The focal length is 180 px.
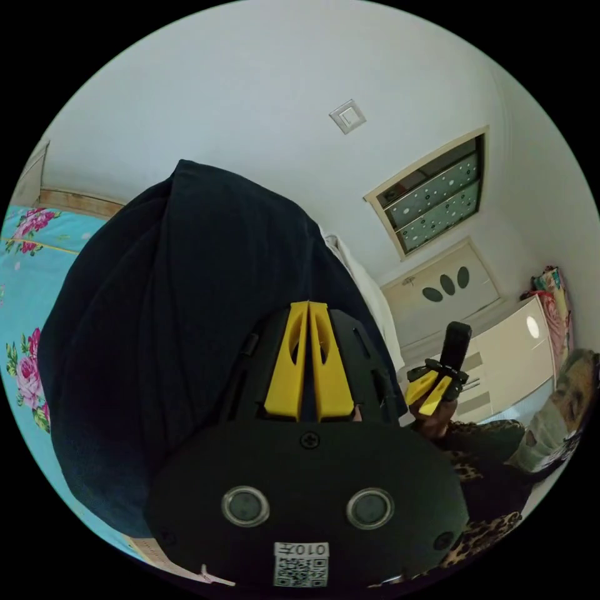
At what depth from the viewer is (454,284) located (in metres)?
2.168
